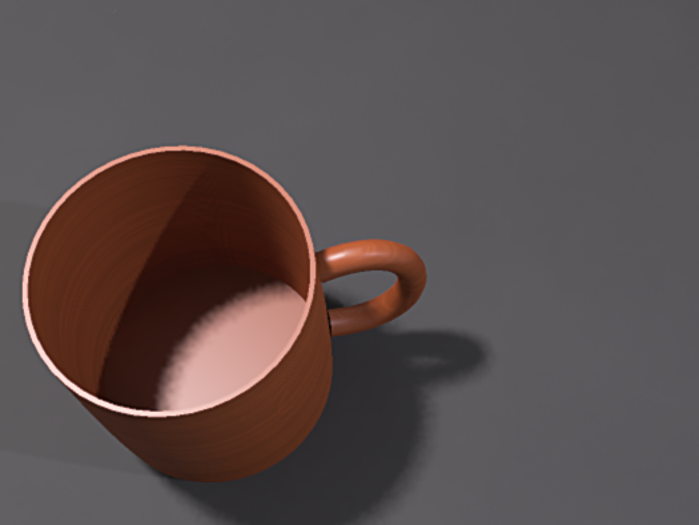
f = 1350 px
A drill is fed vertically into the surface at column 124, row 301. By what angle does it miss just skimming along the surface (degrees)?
4 deg
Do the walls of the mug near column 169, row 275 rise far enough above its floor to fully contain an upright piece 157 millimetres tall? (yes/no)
No
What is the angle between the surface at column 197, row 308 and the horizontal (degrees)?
0 deg
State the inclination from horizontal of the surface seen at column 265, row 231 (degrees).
89 deg
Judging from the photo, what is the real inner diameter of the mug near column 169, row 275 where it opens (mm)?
86 millimetres
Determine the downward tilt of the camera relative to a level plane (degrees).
66 deg
